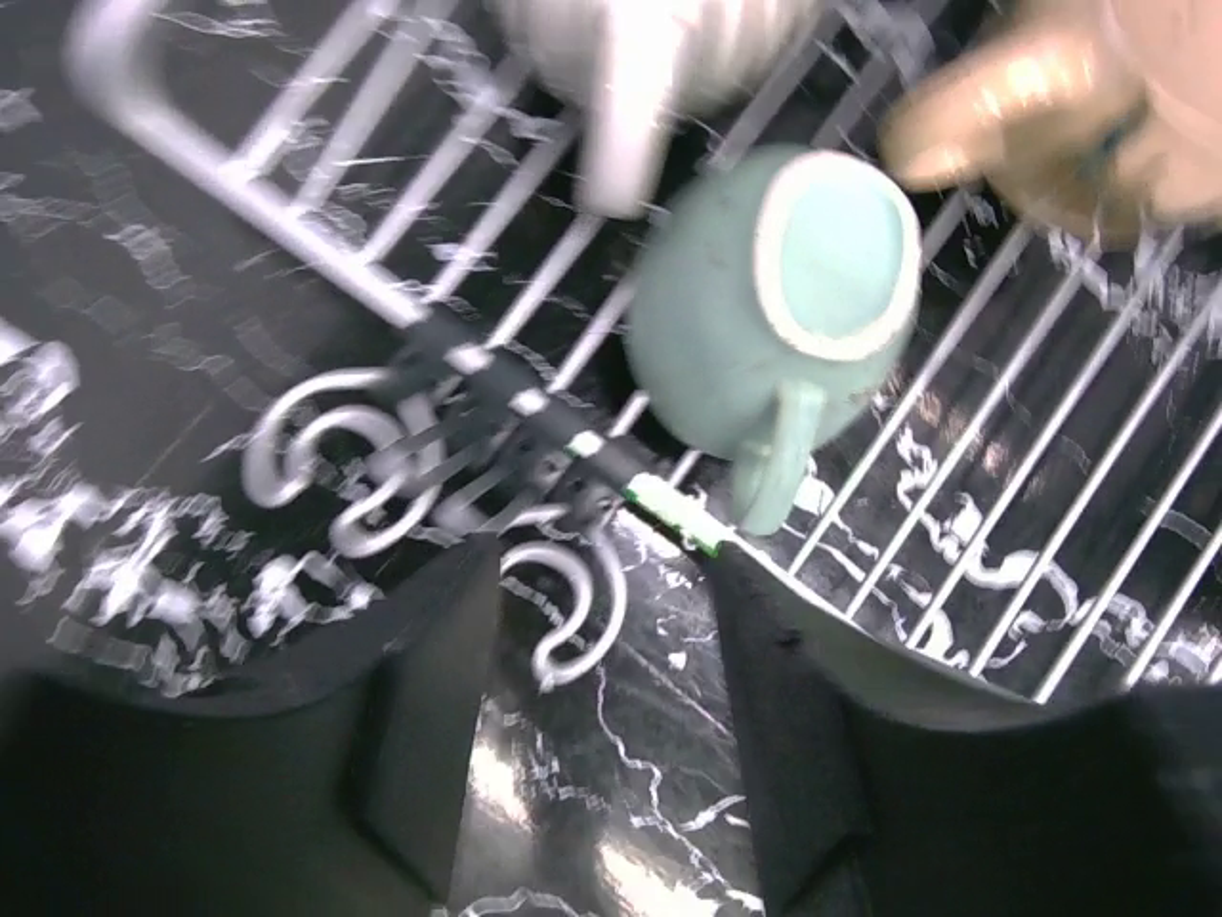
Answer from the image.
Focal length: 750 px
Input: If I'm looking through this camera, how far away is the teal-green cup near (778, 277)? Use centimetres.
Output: 18.0 centimetres.
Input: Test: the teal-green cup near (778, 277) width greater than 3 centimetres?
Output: Yes.
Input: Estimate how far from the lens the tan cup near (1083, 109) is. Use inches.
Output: 7.1 inches.
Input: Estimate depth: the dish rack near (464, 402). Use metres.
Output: 0.206 metres.
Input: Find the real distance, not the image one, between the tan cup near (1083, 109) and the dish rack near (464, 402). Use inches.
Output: 6.8 inches.
